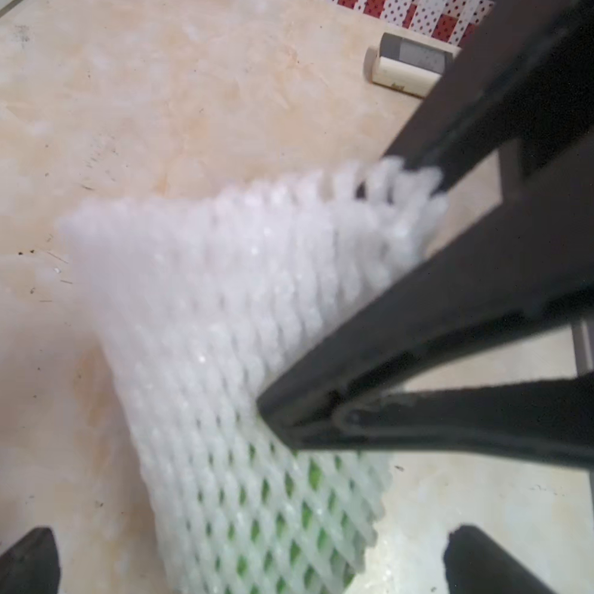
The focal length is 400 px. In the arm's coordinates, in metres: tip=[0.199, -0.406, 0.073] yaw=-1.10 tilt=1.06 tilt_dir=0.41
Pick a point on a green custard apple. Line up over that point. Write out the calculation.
Green custard apple: at (287, 527)
Spot straight below the gripper: (251, 549)
Error right in the image ≈ 0.008 m
Error up in the image ≈ 0.004 m
Image right, in the arm's axes = (cos(yaw), sin(yaw)) = (cos(-1.10), sin(-1.10)) = (0.454, -0.891)
Image up, in the arm's axes = (-sin(yaw), cos(yaw)) = (0.891, 0.454)
Move = error right × image right + error up × image up = 0.008 × (0.454, -0.891) + 0.004 × (0.891, 0.454) = (0.007, -0.005) m
Goal = tip + move = (0.199, -0.406) + (0.007, -0.005) = (0.206, -0.411) m
Distance to move = √(0.007² + (-0.005)²) = 0.009 m
Already lined up (within 0.02 m)? 0.009 < 0.02, so yes
